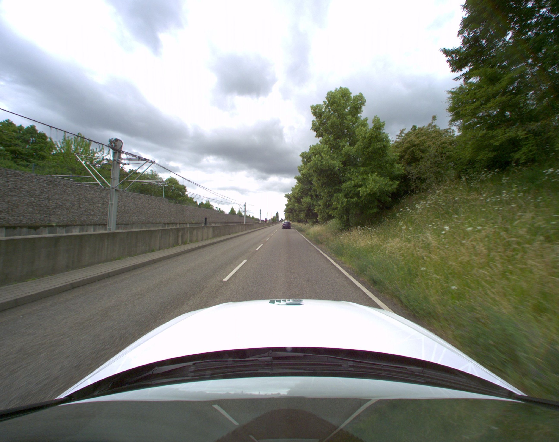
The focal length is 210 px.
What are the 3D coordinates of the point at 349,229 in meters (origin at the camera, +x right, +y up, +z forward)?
(4.10, -0.62, 12.95)

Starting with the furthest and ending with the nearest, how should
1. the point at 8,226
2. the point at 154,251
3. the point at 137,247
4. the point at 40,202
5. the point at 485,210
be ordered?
the point at 40,202 > the point at 8,226 > the point at 154,251 > the point at 137,247 > the point at 485,210

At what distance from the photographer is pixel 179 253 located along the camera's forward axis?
994 centimetres

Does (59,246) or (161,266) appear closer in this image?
(59,246)

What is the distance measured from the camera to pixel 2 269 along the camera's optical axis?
14.7ft

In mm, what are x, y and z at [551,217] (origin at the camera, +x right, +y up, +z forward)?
(5851, 52, 4572)

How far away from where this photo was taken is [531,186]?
21.6 feet

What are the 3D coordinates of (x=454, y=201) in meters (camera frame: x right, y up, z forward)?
(7.03, 0.74, 8.61)

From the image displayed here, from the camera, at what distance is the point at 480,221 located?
17.9 ft

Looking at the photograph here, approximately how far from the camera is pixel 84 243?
248 inches

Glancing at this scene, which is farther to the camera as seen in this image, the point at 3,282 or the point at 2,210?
the point at 2,210

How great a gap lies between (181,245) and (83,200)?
35.9 feet

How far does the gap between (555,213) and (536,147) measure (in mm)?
5993

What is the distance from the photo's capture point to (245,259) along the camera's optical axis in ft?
28.1

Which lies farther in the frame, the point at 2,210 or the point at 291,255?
the point at 2,210

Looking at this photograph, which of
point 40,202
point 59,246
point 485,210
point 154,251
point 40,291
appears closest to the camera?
point 40,291

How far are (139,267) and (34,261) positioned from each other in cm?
248

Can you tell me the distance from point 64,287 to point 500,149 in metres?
15.5

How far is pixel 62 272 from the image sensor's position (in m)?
5.71

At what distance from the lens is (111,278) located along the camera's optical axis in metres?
5.85

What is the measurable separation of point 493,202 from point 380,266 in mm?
5442

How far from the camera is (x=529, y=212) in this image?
464 centimetres

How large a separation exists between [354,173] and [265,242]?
304 inches
